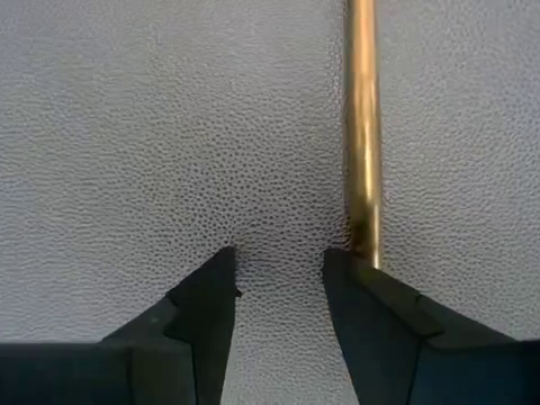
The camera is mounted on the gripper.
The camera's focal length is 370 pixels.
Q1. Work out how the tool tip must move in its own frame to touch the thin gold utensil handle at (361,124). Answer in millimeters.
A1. right 22 / up 40 / forward 13

